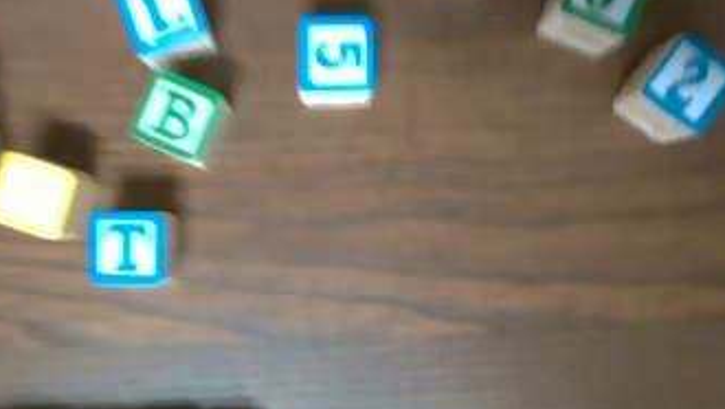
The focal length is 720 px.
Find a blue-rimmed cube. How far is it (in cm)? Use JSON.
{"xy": [682, 84], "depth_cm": 28.0}
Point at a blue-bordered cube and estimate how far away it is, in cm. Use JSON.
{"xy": [335, 36], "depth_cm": 28.6}
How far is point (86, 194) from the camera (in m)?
0.313
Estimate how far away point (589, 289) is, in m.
0.316
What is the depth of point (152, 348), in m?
0.327
